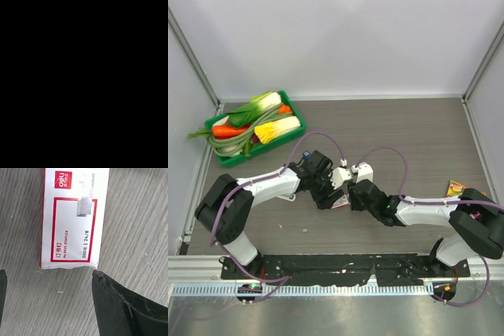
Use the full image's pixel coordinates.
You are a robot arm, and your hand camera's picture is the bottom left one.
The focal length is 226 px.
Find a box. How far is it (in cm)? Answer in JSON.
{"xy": [73, 218], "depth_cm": 14.0}
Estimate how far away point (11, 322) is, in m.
0.176
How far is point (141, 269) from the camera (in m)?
0.170
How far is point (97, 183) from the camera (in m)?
0.135
